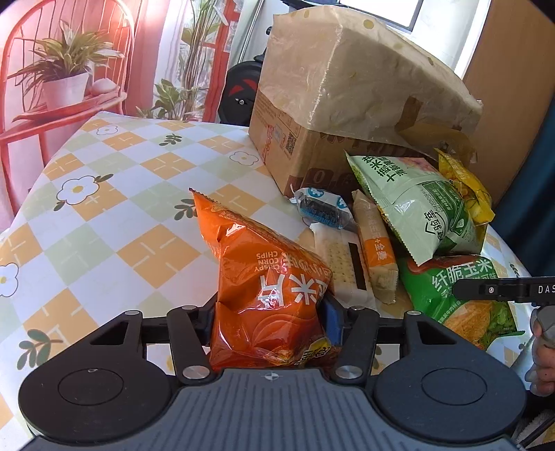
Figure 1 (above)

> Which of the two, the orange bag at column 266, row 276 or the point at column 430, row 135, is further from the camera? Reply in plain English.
The point at column 430, row 135, it's more distant.
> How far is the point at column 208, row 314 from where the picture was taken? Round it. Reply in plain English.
Its depth is about 4 in.
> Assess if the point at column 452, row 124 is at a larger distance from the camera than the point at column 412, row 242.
yes
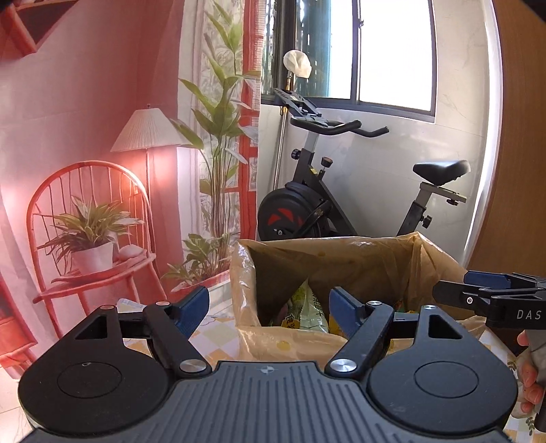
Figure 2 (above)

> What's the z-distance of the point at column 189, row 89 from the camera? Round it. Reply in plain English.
I'd say 28 in.
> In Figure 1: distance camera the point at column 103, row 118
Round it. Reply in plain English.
I'd estimate 15 in.
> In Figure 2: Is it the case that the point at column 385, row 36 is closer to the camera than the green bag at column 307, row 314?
no
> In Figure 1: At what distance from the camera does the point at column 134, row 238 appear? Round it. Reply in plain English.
Depth: 8 in.
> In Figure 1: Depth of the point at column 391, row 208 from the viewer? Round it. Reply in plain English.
Roughly 9 in from the viewpoint.
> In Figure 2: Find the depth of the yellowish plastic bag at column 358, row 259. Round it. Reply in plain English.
That's 15 in.
